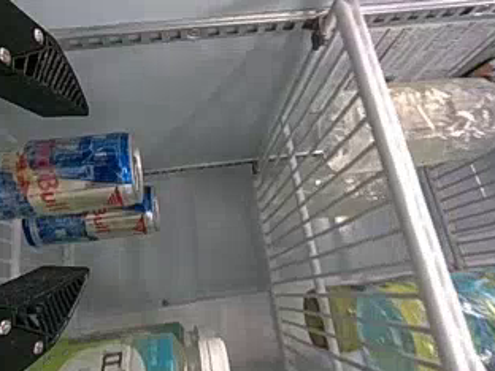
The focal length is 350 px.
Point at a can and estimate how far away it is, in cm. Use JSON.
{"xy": [103, 224], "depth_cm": 34.8}
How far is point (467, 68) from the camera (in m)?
0.35
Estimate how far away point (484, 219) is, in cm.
46.1
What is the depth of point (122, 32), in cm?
23.7
